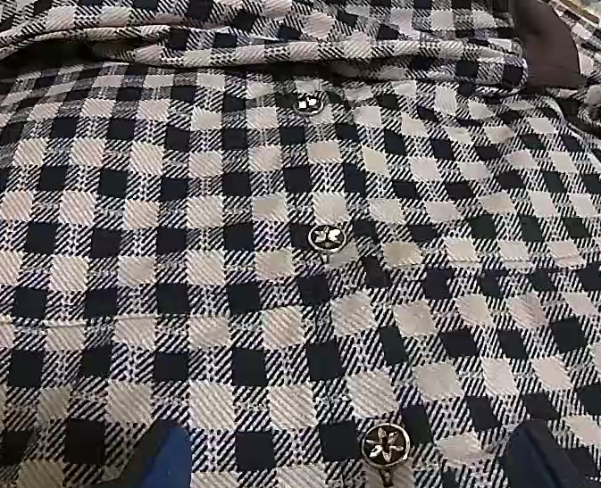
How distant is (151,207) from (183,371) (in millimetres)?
77

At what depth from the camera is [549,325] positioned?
7.86 inches

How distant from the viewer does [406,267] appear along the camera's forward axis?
20.9 cm

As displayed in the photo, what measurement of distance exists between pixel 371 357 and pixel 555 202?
5.27 inches

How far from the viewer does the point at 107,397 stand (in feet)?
0.515

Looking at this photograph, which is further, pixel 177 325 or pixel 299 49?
pixel 299 49

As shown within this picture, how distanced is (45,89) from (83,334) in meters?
0.153

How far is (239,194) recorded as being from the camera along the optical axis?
0.743 ft

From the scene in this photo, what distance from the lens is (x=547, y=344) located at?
0.195 m

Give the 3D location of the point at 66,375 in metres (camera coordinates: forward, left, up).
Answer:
(0.162, 0.076, -0.041)

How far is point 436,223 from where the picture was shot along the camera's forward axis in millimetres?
233

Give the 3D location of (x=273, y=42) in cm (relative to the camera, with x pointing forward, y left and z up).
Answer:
(28.4, 1.6, 10.9)

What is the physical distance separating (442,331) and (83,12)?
22.6 centimetres

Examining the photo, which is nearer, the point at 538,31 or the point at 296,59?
the point at 296,59

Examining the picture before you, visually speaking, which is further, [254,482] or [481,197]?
[481,197]

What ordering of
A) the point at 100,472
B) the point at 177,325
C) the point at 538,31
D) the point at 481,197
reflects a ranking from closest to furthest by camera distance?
the point at 100,472 → the point at 177,325 → the point at 481,197 → the point at 538,31

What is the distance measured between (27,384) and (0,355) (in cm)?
1.5

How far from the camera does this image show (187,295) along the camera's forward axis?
0.623 ft

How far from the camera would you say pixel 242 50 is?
0.275 meters

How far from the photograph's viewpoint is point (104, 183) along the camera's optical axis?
0.708ft

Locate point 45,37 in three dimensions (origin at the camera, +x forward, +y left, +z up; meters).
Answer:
(0.246, 0.131, 0.106)

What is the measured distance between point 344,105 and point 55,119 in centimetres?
13.9

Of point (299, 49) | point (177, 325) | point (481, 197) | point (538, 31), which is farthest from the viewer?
point (538, 31)
